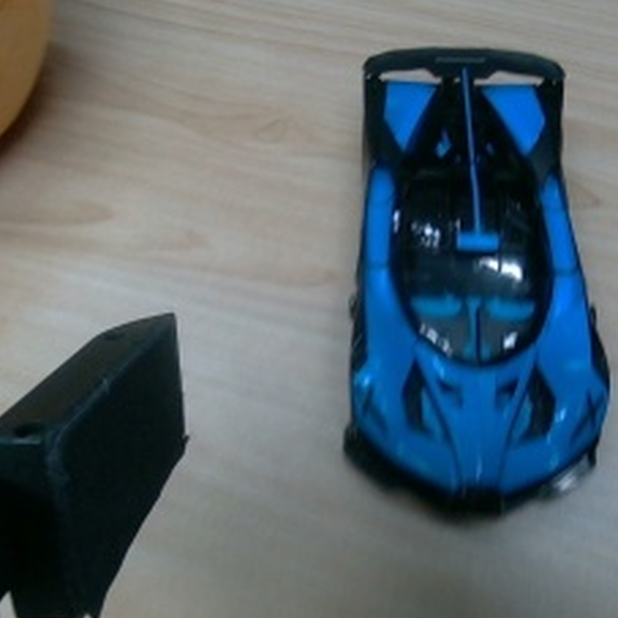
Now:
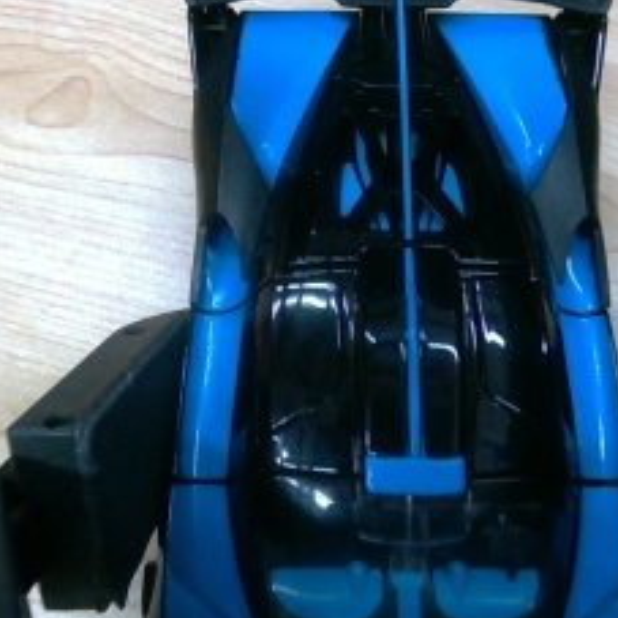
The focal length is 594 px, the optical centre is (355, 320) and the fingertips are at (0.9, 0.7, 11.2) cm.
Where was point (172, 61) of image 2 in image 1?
[331, 113]
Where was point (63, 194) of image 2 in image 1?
[276, 173]
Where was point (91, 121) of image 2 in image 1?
[289, 139]
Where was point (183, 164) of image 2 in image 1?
[341, 161]
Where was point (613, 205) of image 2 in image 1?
[579, 187]
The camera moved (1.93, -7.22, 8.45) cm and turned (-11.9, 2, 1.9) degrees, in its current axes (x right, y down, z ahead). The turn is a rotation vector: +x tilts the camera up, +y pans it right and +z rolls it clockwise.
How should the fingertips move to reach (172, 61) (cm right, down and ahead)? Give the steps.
Same point in image 1: (331, 113)
Lens distortion: small
With the camera's turn undone = (331, 113) rotated by (11.9, -2, -1.9) degrees = (297, -38)
Parallax in x = 297 − 172 = 125 px
Pixels from centre = 297 − 355 = -58 px
Depth = (focal length × move right − pixels from centre × move ahead) ÷ parallax = (594 × 1.93 − (-58) × 8.45) ÷ 125 = (1146.42 − (-490.1)) ÷ 125 = 1636.52 ÷ 125 = 13.1 cm
Right of the camera = (x − centre x) × depth ÷ focal length = (172 − 355) × 13.1 ÷ 594 = -4.0 cm
Down from the camera = (y − centre y) × depth ÷ focal length = (61 − 320) × 13.1 ÷ 594 = -5.7 cm
From the fingertips = (right, down, depth) − fingertips = (-4.0, -5.7, 13.1) − (0.9, 0.7, 11.2) = (-4.9, -6.4, 1.9) cm
Between the fingers? no
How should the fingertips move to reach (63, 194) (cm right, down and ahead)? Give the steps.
Same point in image 1: (276, 173)
Lens distortion: small
With the camera's turn undone = (276, 173) rotated by (11.9, -2, -1.9) degrees = (240, 35)
Parallax in x = 240 − 63 = 177 px
Pixels from centre = 240 − 355 = -115 px
Depth = (focal length × move right − pixels from centre × move ahead) ÷ parallax = (594 × 1.93 − (-115) × 8.45) ÷ 177 = (1146.42 − (-971.75)) ÷ 177 = 2118.17 ÷ 177 = 12.0 cm
Right of the camera = (x − centre x) × depth ÷ focal length = (63 − 355) × 12.0 ÷ 594 = -5.9 cm
Down from the camera = (y − centre y) × depth ÷ focal length = (194 − 320) × 12.0 ÷ 594 = -2.5 cm
From the fingertips = (right, down, depth) − fingertips = (-5.9, -2.5, 12.0) − (0.9, 0.7, 11.2) = (-6.8, -3.2, 0.8) cm
Between the fingers? no
